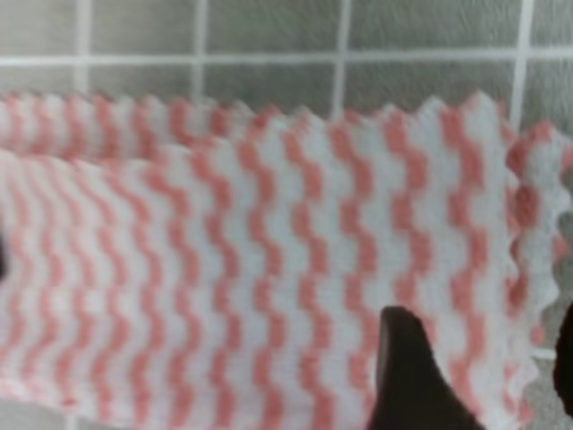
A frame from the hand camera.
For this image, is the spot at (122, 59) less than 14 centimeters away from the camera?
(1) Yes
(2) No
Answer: (2) No
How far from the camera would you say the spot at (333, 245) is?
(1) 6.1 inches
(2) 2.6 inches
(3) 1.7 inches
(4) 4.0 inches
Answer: (1) 6.1 inches
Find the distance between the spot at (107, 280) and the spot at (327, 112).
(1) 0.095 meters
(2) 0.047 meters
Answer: (1) 0.095 meters
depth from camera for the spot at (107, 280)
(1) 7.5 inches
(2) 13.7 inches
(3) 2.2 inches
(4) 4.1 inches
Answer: (1) 7.5 inches
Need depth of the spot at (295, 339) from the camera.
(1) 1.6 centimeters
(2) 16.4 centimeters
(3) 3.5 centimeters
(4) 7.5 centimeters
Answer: (2) 16.4 centimeters
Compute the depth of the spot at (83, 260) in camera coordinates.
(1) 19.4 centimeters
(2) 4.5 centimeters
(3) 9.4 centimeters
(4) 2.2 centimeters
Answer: (1) 19.4 centimeters
